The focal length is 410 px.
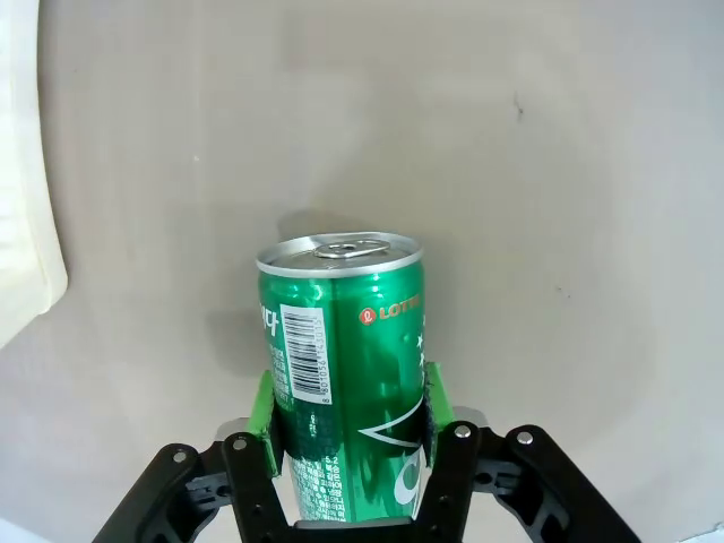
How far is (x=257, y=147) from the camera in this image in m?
0.140

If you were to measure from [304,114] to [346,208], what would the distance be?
3.6 cm

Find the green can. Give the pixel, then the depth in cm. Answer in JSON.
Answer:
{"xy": [344, 363], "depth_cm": 12.0}

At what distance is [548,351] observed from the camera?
0.503 ft

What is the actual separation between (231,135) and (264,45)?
3.5 cm

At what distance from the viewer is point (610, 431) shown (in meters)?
0.164

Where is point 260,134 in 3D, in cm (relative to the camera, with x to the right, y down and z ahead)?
(-3.3, -5.3, 13.8)

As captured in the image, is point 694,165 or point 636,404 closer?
point 694,165

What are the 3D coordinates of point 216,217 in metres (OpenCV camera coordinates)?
(-0.054, -0.025, 0.154)

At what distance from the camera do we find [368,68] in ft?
0.404

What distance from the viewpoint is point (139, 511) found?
0.084 meters

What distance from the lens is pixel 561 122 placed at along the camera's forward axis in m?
0.119

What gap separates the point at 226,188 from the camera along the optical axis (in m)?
0.149

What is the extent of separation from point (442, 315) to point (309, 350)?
58mm

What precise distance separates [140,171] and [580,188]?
0.557ft

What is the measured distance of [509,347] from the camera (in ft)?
0.510
